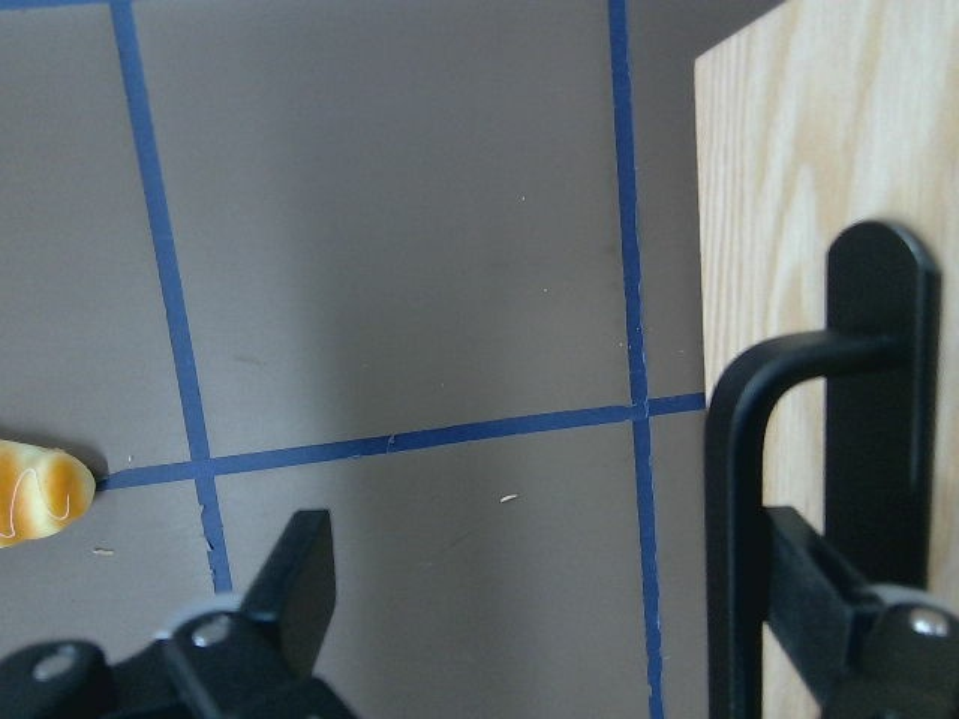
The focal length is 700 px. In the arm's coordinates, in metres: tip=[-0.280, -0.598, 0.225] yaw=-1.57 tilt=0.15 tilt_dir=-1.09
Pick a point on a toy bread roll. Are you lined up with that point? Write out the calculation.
Toy bread roll: at (48, 487)
Where the gripper would land: (467, 375)
Gap right in the image ≈ -0.203 m
Gap up in the image ≈ -0.045 m
Image right, in the arm's axes = (cos(yaw), sin(yaw)) = (cos(-1.57), sin(-1.57)) = (0.001, -1.000)
Image up, in the arm's axes = (-sin(yaw), cos(yaw)) = (1.000, 0.001)
Move = gap right · image right + gap up · image up = -0.203 · (0.001, -1.000) + (-0.045) · (1.000, 0.001) = (-0.045, 0.203) m
Target = tip + move = (-0.280, -0.598) + (-0.045, 0.203) = (-0.325, -0.395) m
Distance to move = √((-0.045)² + 0.203²) = 0.208 m
Lined up (within 0.02 m)? 0.208 ≥ 0.02, so no
